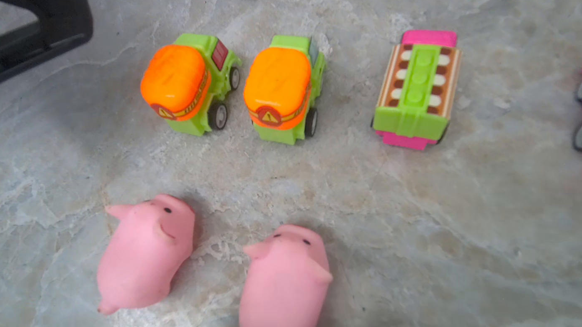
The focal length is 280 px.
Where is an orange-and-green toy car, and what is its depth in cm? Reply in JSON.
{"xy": [191, 75], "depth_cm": 12.0}
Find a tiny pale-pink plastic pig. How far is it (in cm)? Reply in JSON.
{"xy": [149, 248], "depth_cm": 10.9}
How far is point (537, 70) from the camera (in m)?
0.131
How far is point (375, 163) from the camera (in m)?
0.131
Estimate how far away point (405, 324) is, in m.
0.109
